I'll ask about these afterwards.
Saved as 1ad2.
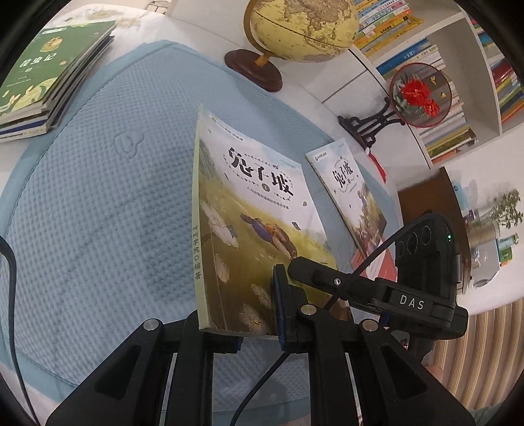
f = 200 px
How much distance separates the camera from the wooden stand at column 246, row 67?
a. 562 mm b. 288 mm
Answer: b
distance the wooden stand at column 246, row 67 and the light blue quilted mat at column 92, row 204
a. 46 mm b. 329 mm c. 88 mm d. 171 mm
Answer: b
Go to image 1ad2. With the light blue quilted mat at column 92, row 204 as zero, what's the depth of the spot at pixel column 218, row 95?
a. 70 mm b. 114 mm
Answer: b
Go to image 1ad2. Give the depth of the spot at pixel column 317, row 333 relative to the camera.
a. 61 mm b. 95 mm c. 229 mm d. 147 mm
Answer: a
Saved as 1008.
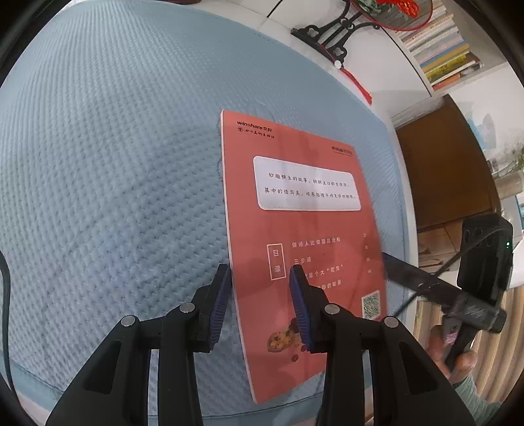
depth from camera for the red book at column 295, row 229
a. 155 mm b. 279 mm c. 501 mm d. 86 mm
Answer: a
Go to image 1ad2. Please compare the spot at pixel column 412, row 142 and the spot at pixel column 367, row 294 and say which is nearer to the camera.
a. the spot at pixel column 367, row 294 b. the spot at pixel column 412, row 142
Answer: a
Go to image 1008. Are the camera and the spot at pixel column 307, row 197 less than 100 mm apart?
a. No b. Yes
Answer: a
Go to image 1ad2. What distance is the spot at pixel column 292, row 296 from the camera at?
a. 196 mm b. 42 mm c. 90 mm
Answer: c
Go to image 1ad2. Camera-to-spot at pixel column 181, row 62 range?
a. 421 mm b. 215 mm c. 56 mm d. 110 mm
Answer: b
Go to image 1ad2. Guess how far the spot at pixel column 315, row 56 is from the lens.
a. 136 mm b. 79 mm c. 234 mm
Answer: c
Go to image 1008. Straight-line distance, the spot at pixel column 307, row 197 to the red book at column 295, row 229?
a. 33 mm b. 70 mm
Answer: a
